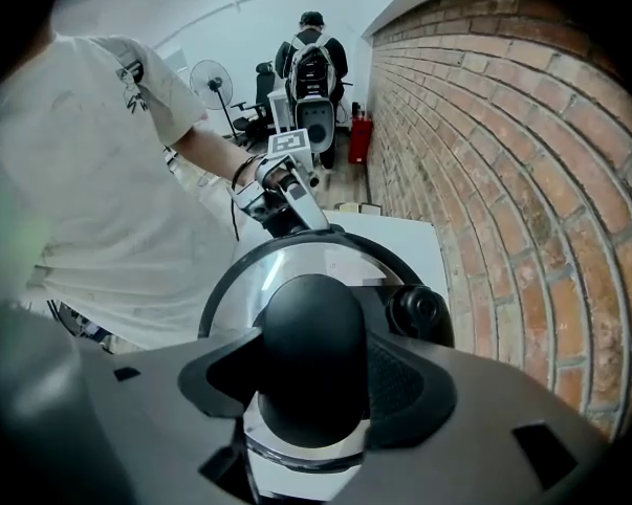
[request] Point to a rounded black knob.
[reply] (312, 357)
